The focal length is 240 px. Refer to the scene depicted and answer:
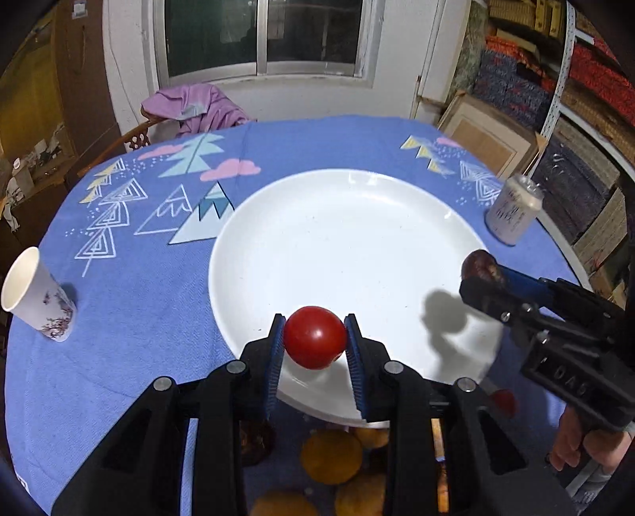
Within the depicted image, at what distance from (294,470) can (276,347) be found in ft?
0.36

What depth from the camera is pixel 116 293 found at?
0.19 metres

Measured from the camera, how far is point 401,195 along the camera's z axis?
0.26m

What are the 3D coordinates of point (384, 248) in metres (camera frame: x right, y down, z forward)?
(0.071, -0.013, 0.237)

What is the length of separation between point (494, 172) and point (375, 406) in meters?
1.29

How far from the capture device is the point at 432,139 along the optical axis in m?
0.44

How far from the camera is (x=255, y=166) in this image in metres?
0.32

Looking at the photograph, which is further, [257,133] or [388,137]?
[388,137]

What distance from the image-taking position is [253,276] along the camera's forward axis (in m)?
0.20

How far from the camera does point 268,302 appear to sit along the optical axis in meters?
0.19

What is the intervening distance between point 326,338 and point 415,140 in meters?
0.47

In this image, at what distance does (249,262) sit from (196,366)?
3.83 inches

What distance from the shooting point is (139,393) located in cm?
13.5

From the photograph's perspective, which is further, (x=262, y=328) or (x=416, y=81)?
(x=416, y=81)

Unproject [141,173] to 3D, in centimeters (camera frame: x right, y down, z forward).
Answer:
(-29.0, -14.8, 31.7)

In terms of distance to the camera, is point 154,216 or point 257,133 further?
point 257,133

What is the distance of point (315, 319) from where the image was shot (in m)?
0.10
